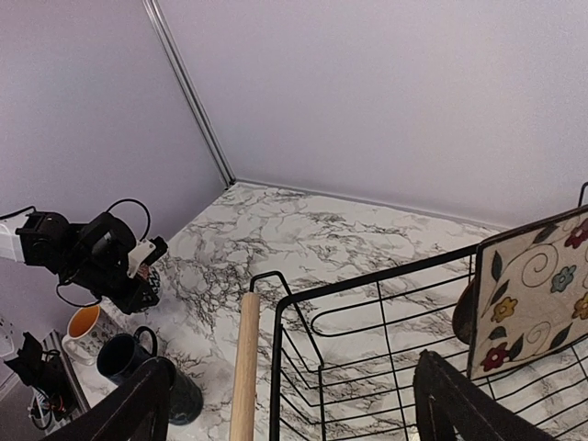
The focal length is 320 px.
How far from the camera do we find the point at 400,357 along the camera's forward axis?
395 millimetres

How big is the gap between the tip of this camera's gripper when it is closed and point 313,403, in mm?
353

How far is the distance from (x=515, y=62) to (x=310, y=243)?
50.4 centimetres

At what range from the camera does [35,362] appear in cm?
45.2

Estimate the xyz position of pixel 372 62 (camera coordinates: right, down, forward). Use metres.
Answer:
(0.152, -0.274, 0.497)

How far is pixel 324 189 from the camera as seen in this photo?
790 mm

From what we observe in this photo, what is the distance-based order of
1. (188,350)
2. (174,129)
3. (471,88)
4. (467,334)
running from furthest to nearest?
(174,129), (188,350), (471,88), (467,334)

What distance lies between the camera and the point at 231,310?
0.567 m

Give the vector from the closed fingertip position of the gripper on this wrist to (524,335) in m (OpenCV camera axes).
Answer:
(0.278, 0.086, 0.187)

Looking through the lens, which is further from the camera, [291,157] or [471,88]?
[291,157]

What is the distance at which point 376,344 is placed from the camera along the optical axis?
425 millimetres

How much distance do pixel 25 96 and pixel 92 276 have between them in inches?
20.29

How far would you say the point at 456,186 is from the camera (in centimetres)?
53.9

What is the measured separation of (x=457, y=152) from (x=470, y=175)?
0.163ft

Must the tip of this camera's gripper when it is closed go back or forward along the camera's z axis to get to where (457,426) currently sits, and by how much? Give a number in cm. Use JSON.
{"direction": "back", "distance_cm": 3.2}

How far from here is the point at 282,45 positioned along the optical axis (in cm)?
58.8

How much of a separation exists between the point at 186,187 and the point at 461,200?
76.7cm

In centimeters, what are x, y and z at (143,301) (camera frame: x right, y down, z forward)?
(-25.5, 15.0, 51.8)

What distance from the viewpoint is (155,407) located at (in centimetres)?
8.2

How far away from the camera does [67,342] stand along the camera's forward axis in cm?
47.2

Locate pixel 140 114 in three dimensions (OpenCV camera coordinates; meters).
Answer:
(-0.405, -0.289, 0.786)

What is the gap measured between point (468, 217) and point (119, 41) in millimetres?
945

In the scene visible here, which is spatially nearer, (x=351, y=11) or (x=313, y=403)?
(x=313, y=403)

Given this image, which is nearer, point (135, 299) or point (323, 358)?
point (323, 358)

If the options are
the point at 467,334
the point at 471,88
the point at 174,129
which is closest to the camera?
the point at 467,334

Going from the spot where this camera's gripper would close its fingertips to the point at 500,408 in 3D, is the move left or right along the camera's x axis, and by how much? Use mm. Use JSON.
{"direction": "right", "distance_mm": 51}

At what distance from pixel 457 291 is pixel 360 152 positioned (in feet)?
1.128
